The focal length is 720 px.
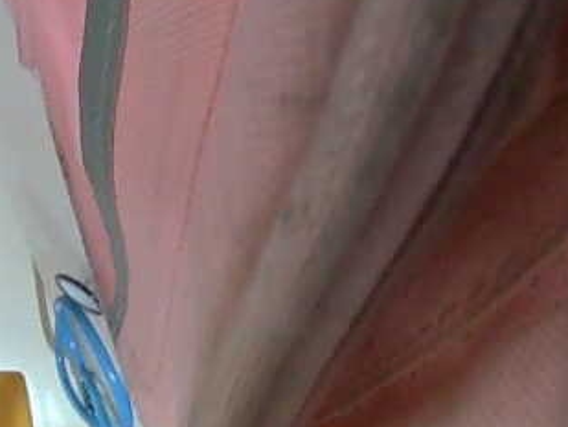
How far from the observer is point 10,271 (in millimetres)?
706

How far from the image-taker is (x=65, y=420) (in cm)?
71.3

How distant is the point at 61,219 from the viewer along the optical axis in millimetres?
563

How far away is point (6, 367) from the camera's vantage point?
692mm

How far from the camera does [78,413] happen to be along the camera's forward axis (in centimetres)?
65.9
